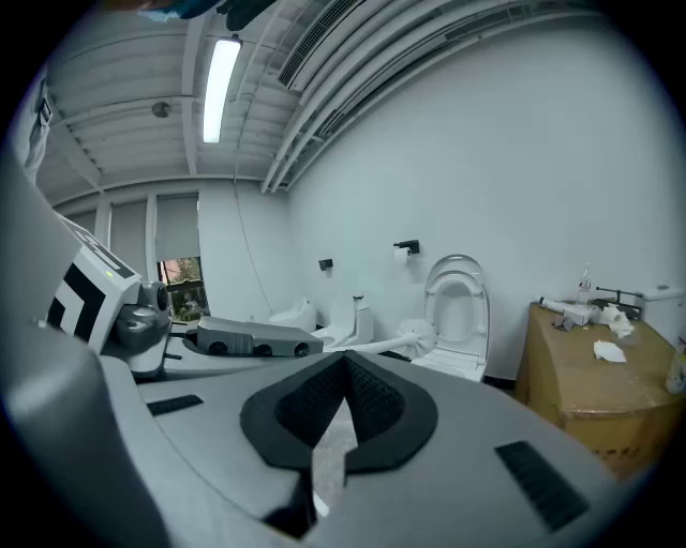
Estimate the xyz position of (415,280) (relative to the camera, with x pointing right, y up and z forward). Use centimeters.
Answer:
(54.7, -7.0, 121.8)

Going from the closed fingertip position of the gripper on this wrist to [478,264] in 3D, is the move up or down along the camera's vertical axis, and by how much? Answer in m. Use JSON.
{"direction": "up", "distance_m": 0.089}

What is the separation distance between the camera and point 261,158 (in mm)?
2019

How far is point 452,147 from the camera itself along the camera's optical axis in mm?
806

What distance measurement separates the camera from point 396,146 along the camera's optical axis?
111.5 cm

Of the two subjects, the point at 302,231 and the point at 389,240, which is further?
the point at 302,231

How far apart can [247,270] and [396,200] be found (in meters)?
2.384

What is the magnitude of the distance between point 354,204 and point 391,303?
1044mm

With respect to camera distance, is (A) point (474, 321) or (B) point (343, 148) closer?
(A) point (474, 321)

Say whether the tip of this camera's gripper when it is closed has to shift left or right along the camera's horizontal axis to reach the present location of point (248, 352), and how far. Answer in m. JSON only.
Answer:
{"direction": "left", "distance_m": 0.063}

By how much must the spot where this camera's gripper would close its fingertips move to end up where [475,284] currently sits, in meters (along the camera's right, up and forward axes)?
(0.637, -0.006, 0.559)

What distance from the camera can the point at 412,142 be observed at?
1009mm

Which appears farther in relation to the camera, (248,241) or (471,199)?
(248,241)

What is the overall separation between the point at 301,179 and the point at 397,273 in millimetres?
2142

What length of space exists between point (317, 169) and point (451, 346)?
2.390 meters

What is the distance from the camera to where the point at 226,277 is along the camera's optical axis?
217.5 centimetres

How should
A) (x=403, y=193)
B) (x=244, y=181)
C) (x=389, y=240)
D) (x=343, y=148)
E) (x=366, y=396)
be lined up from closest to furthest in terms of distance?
(x=366, y=396) < (x=403, y=193) < (x=389, y=240) < (x=343, y=148) < (x=244, y=181)

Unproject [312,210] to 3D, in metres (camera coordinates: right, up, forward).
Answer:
(-0.482, 0.887, 2.205)

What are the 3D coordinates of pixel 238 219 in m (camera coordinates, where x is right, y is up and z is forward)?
(-1.777, 0.863, 2.316)

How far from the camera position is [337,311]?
149.4cm

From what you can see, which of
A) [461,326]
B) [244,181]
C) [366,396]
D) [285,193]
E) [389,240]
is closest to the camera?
[366,396]

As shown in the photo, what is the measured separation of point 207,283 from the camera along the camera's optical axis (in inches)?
78.15

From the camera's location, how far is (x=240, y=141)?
5.260ft

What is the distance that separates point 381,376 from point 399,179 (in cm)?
141.9

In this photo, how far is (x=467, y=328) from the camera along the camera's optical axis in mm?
713

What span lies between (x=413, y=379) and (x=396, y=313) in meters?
1.430

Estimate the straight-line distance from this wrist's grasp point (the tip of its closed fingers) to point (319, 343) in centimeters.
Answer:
2.5
